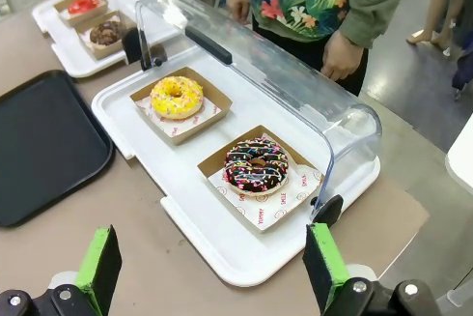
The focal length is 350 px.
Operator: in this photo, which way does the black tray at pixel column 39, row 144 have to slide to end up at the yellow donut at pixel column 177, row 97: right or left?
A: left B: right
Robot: B: right
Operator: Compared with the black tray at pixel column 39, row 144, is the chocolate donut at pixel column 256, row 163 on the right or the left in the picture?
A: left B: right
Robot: B: right
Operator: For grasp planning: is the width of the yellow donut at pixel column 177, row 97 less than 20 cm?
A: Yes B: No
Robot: A: Yes
